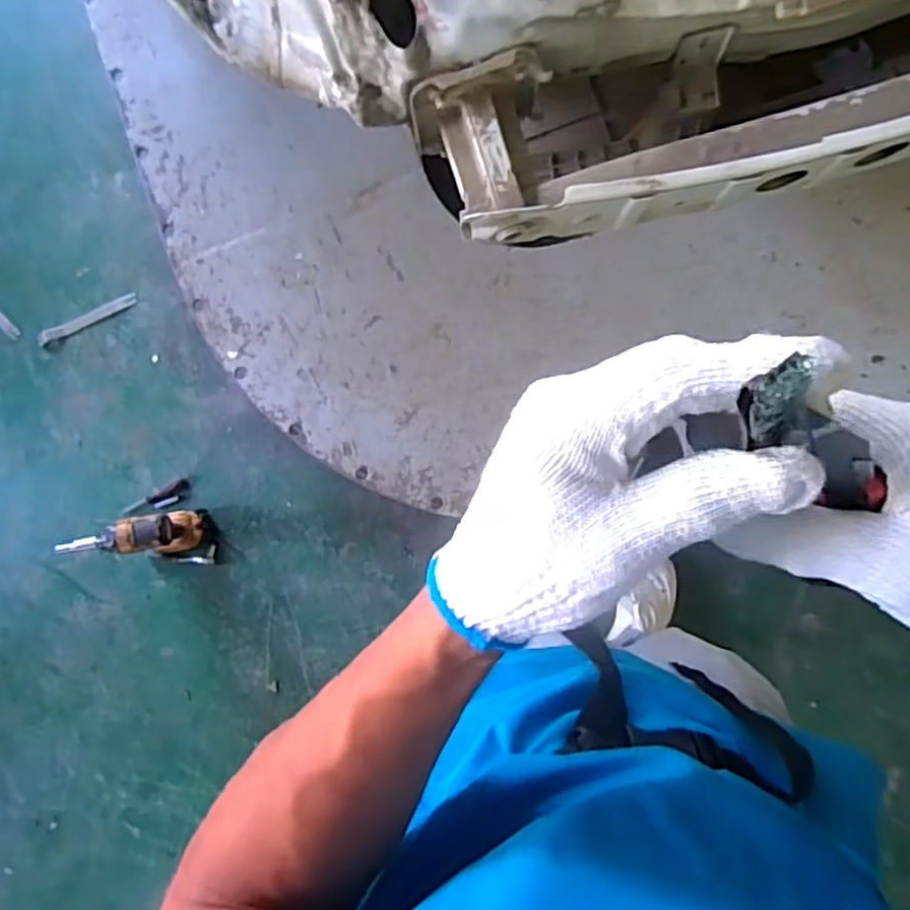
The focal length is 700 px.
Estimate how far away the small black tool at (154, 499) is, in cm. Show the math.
Edge pixels: (121, 517), (191, 481)
Physical size across the view ≈ 16.5 cm
Apparent size = √((191 − 121)² + (517 − 481)²) = 79 px
Distance = focal length × physical size / apparent size = 700 × 16.5 / 79 = 146.2 cm
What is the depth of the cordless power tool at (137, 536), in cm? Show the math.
Edge pixels: (54, 547), (219, 560)
Physical size across the view ≈ 31.5 cm
Apparent size = √((219 − 54)² + (560 − 547)²) = 166 px
Distance = focal length × physical size / apparent size = 700 × 31.5 / 166 = 132.8 cm
